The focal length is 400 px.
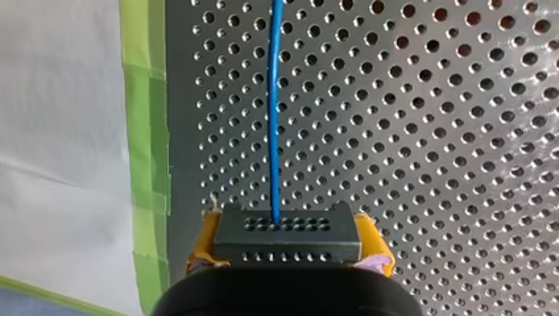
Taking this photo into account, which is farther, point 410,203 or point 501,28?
point 410,203

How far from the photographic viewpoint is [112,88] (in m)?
0.353

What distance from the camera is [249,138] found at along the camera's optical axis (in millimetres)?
338

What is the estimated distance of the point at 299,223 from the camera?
0.113 m

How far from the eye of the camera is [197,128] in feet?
1.141

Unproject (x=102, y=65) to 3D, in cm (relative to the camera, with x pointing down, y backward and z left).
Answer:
(-9.0, -34.4, 15.5)

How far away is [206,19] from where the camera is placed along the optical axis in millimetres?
298

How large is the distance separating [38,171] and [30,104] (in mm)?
84

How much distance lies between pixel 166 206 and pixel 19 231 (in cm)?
24.7

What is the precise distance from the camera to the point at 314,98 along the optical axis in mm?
305

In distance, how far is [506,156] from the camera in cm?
29.3

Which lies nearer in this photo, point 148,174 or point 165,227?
point 148,174

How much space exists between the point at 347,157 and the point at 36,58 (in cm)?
29.7

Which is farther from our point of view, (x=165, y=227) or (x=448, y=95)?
(x=165, y=227)

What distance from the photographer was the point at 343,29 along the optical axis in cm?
27.7

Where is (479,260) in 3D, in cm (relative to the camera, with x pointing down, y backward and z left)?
(7.7, -33.8, -16.8)

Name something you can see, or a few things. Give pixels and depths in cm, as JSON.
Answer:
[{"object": "perforated table", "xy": [427, 132], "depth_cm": 29.6}, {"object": "connector", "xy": [288, 227], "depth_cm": 11.0}]

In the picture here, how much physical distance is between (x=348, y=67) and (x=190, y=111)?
14.0cm
